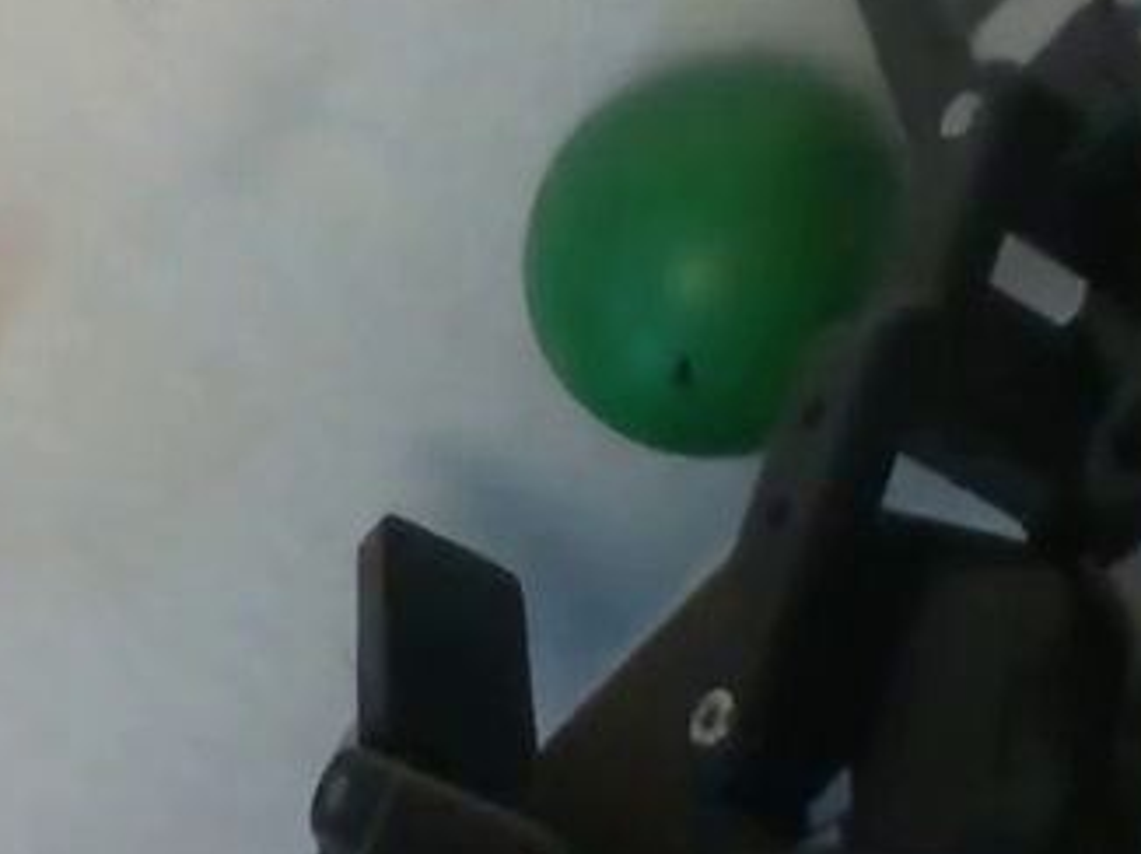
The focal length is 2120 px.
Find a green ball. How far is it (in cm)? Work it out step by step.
Pixel: (712, 211)
Endpoints: (588, 407), (815, 70)
Size in pixels = √((815 - 588)² + (407 - 70)²) = 406 px
Real size ≈ 4.4 cm
Distance from the camera = focal length × real size / size in pixels = 2120 × 4.4 / 406 = 23.0 cm
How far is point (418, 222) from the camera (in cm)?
26.6
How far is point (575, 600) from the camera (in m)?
0.312
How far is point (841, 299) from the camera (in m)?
0.224
